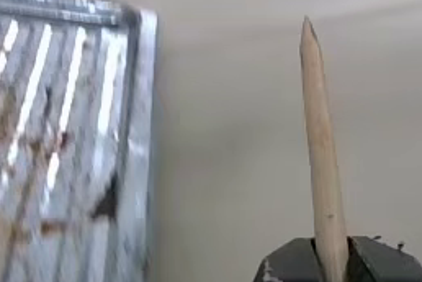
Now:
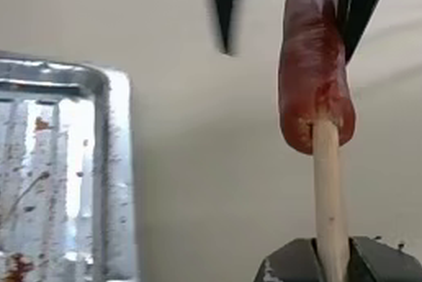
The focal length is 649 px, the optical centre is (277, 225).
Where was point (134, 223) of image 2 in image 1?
[151, 109]
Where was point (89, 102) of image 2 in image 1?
[124, 33]
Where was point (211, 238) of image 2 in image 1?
[211, 127]
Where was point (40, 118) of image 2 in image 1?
[85, 42]
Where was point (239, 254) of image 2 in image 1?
[232, 139]
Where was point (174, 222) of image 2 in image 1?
[183, 114]
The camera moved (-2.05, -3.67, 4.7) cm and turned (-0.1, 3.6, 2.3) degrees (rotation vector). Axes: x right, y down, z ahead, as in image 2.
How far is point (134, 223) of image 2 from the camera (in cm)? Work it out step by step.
Same point in image 1: (151, 109)
Lens distortion: small
Without the rotation = (151, 109) rotated by (0.1, -3.6, -2.3) degrees = (103, 112)
Parallax in y = 112 - 223 = -111 px
Pixels from centre = 112 - 225 = -113 px
Depth = (focal length * move down - pixels from centre * move ahead) / parallax = (649 * (-3.67) - (-113) * 4.7) / (-111) = (-2381.83 - (-531.1)) / (-111) = -1850.73 / (-111) = 16.7 cm
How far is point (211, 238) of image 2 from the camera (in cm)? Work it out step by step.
Same point in image 1: (211, 127)
Lens distortion: small
Without the rotation = (211, 127) rotated by (0.1, -3.6, -2.3) degrees = (166, 129)
Parallax in y = 129 - 238 = -109 px
Pixels from centre = 129 - 225 = -96 px
Depth = (focal length * move down - pixels from centre * move ahead) / parallax = (649 * (-3.67) - (-96) * 4.7) / (-109) = (-2381.83 - (-451.2)) / (-109) = -1930.63 / (-109) = 17.7 cm
